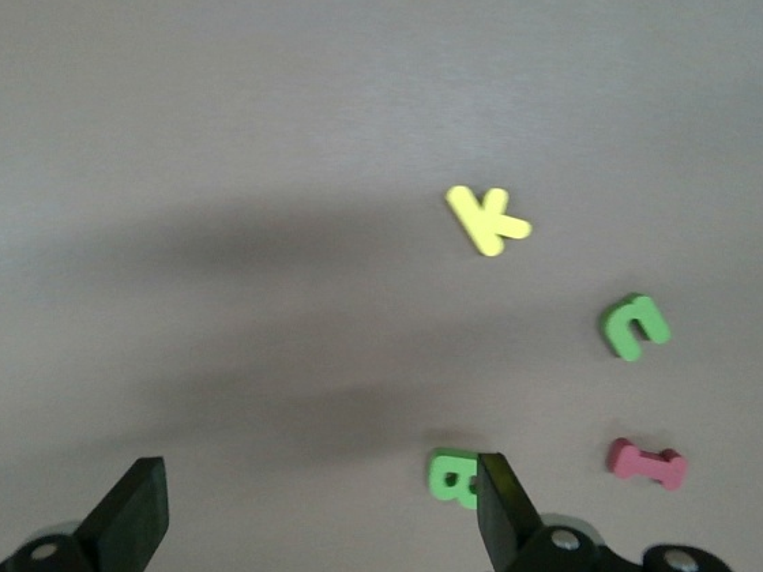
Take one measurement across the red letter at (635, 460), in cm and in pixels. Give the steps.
Actual size ≈ 3.6 cm
Endpoints: (607, 454), (686, 473)
Apparent size = √((686 − 607)² + (473 − 454)²) = 81 px
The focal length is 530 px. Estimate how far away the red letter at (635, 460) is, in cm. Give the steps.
Distance = focal length × actual size ÷ apparent size = 530 × 3.6 ÷ 81 = 23.6 cm
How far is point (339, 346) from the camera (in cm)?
23.6
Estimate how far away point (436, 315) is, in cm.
23.4
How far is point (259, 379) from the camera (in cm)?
23.9
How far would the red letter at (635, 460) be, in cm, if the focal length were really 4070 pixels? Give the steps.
Distance = focal length × actual size ÷ apparent size = 4070 × 3.6 ÷ 81 = 180.9 cm
